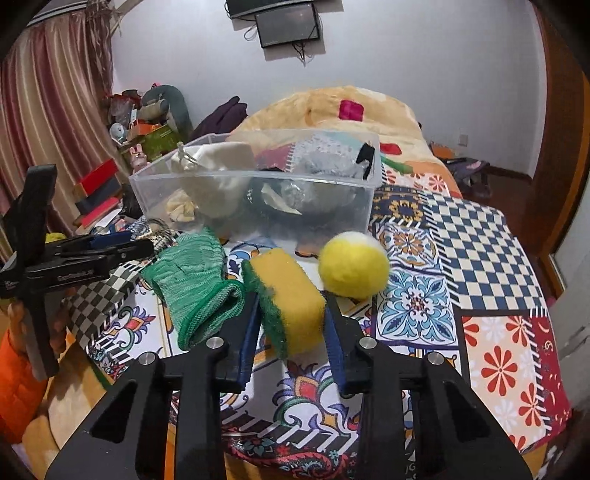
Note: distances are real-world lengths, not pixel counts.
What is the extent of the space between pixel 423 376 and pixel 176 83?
7.002 feet

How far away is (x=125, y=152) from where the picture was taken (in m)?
1.36

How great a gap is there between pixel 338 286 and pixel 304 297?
3.2 centimetres

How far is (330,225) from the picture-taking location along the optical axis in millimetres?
167

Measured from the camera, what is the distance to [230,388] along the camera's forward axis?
0.06m

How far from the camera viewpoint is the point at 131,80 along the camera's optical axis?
1.32 meters

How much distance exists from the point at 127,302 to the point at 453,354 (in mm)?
263

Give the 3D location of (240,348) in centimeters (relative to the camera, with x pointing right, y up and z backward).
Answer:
(-1.8, -3.8, -7.7)

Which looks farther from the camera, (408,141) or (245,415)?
(408,141)

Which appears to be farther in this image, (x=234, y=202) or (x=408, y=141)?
(x=408, y=141)

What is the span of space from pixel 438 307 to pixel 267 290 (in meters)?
0.13

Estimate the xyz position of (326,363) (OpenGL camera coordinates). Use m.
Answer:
(0.022, -0.069, -0.120)

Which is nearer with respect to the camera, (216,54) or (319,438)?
(319,438)

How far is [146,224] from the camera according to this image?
0.27 metres

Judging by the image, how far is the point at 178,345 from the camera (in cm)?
12.2

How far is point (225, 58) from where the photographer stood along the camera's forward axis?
1205 mm

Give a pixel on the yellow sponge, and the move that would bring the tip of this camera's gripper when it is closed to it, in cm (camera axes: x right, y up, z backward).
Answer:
[286, 295], offset (-0.2, 1.1, 1.8)

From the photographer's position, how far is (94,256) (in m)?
0.13
